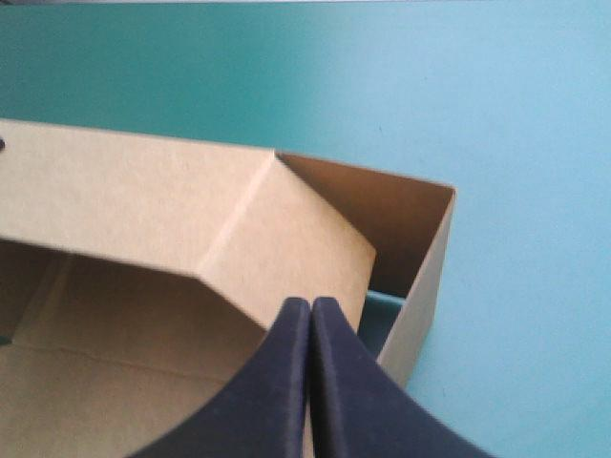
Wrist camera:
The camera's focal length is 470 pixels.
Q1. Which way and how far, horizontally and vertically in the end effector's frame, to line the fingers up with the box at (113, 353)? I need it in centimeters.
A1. To center the box at (113, 353) on the tool axis, the gripper moves 17 centimeters left and 20 centimeters down.

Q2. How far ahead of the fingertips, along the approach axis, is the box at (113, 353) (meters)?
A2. Measured along the approach axis, the fingertips are short of the box at (113, 353) by 0.25 meters.

